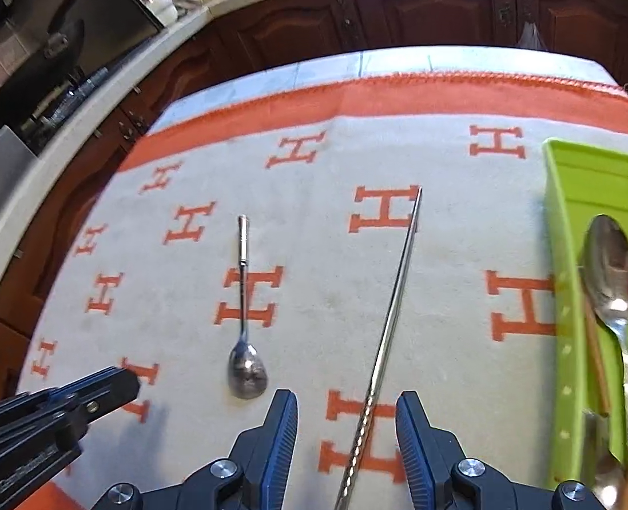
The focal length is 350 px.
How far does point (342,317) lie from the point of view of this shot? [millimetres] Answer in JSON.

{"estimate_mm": 193}

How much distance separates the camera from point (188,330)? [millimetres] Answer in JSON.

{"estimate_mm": 224}

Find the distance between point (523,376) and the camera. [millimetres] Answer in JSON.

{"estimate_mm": 143}

